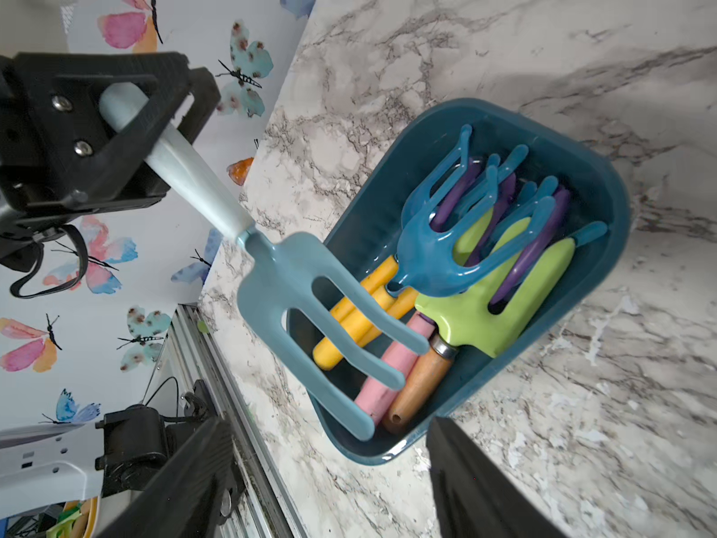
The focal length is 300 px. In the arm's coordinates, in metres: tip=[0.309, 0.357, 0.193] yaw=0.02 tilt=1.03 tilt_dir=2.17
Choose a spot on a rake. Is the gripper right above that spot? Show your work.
Rake: pixel (306, 298)
Spot straight below the gripper: (490, 406)
Offset right in the image ≈ -0.034 m
Offset up in the image ≈ 0.052 m
Image right, in the arm's axes = (cos(yaw), sin(yaw)) = (cos(0.02), sin(0.02)) = (1.000, 0.020)
Image up, in the arm's axes = (-sin(yaw), cos(yaw)) = (-0.020, 1.000)
Move = offset right · image right + offset up · image up = -0.034 · (1.000, 0.020) + 0.052 · (-0.020, 1.000) = (-0.035, 0.051) m
New position = tip + move = (0.309, 0.357) + (-0.035, 0.051) = (0.274, 0.408) m
Distance to move = √((-0.035)² + 0.051²) = 0.062 m
Lined up (within 0.02 m)? 0.062 ≥ 0.02, so no
